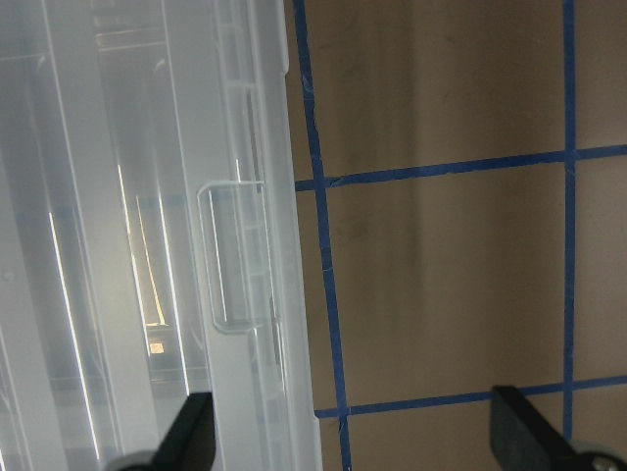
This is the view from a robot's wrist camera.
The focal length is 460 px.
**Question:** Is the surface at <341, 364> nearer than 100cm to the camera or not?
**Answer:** Yes

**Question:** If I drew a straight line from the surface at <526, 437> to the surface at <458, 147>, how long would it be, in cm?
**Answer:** Looks like 34.4cm.

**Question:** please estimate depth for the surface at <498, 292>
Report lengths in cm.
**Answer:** Estimated at 45.5cm.

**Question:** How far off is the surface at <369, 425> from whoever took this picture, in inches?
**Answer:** About 19.0in from the camera.

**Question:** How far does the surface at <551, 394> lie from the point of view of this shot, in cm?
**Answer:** Estimated at 48.0cm.

